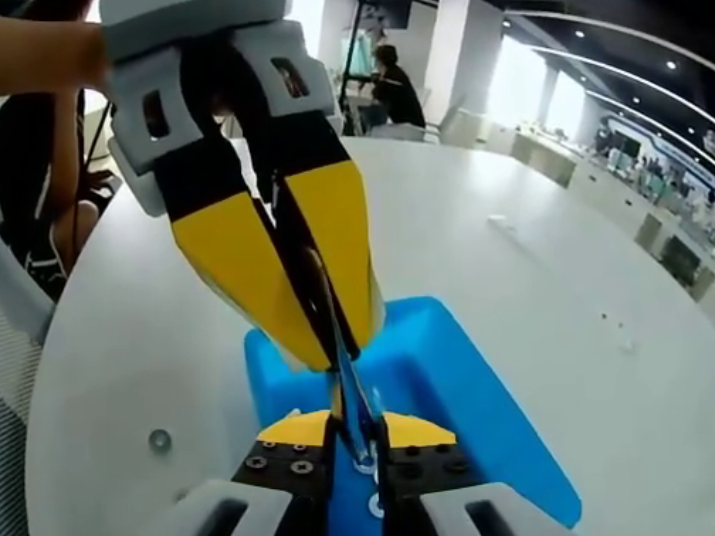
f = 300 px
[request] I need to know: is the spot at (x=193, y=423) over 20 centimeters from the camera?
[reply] No
